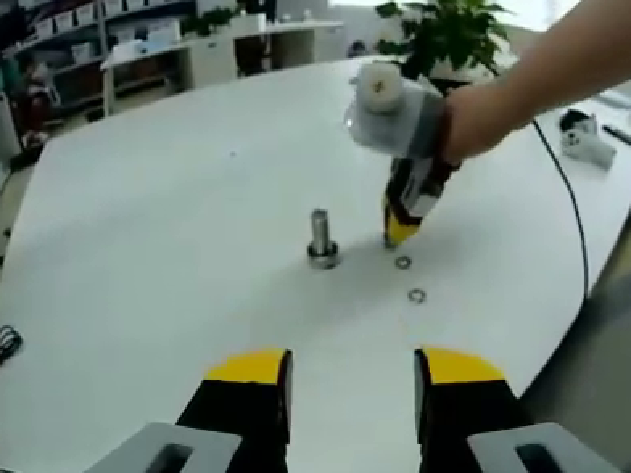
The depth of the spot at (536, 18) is 66.2 in.
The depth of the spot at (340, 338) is 12.2 in.
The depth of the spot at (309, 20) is 125.5 in.
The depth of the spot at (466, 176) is 20.7 in.
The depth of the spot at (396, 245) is 16.0 in.
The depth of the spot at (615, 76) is 6.1 in.
